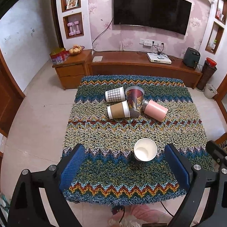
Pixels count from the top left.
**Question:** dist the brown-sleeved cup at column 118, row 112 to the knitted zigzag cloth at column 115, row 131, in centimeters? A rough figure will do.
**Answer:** About 8 cm

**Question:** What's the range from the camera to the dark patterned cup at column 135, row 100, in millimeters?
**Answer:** About 439 mm

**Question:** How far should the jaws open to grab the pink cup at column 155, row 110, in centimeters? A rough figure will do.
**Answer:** About 6 cm

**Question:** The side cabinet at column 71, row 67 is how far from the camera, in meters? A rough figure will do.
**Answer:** About 1.18 m

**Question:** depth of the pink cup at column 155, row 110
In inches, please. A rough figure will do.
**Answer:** About 17 in

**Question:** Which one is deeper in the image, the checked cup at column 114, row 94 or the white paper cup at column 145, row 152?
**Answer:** The checked cup

